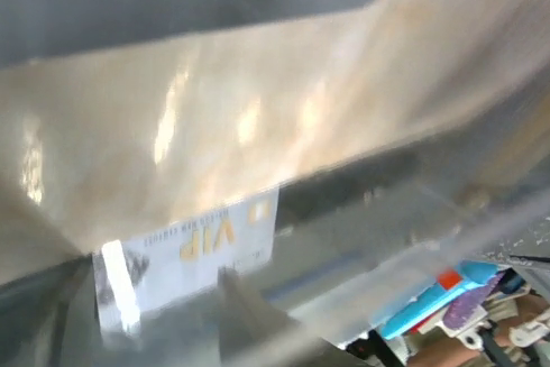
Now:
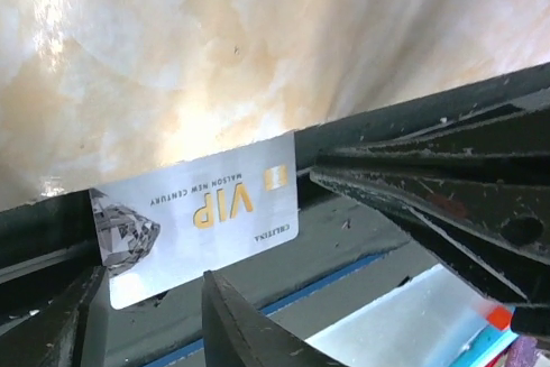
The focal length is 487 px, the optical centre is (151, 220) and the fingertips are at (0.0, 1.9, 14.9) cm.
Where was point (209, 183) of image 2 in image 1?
[198, 222]
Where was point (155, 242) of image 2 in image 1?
[144, 275]
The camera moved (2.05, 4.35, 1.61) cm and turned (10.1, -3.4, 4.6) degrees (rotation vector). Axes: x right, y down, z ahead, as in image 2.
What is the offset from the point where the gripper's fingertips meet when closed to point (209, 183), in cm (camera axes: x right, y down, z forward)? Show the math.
In image 1: (198, 222)
Lens distortion: small
Corrected for the turn = (198, 222) rotated by (-10.1, 3.4, -4.6) degrees = (232, 304)
Parallax in y = 304 − 183 = 121 px
Pixels from centre = 304 − 220 = 84 px
Depth = (focal length × move down − pixels from centre × move ahead) ÷ parallax = (487 × 4.35 − 84 × 1.61) ÷ 121 = (2118.45 − 135.24) ÷ 121 = 1983.21 ÷ 121 = 16.4 cm
Right of the camera = (x − centre x) × depth ÷ focal length = (209 − 151) × 16.4 ÷ 487 = 2.0 cm
Down from the camera = (y − centre y) × depth ÷ focal length = (183 − 220) × 16.4 ÷ 487 = -1.2 cm
Offset = (right, down, depth) − fingertips = (2.0, -1.2, 16.4) − (0.0, 1.9, 14.9) = (2.0, -3.1, 1.5) cm
Would the fingertips close on that exact spot? no
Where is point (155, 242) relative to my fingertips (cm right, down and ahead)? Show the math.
In image 1: (144, 275)
Lens distortion: small
Corrected for the turn = (144, 275) rotated by (-10.1, 3.4, -4.6) degrees = (181, 364)
Parallax in y = 364 − 242 = 122 px
Pixels from centre = 364 − 220 = 144 px
Depth = (focal length × move down − pixels from centre × move ahead) ÷ parallax = (487 × 4.35 − 144 × 1.61) ÷ 122 = (2118.45 − 231.84) ÷ 122 = 1886.61 ÷ 122 = 15.5 cm
Right of the camera = (x − centre x) × depth ÷ focal length = (155 − 151) × 15.5 ÷ 487 = 0.1 cm
Down from the camera = (y − centre y) × depth ÷ focal length = (242 − 220) × 15.5 ÷ 487 = 0.7 cm
Offset = (right, down, depth) − fingertips = (0.1, 0.7, 15.5) − (0.0, 1.9, 14.9) = (0.1, -1.2, 0.6) cm
Would the fingertips close on that exact spot? maybe
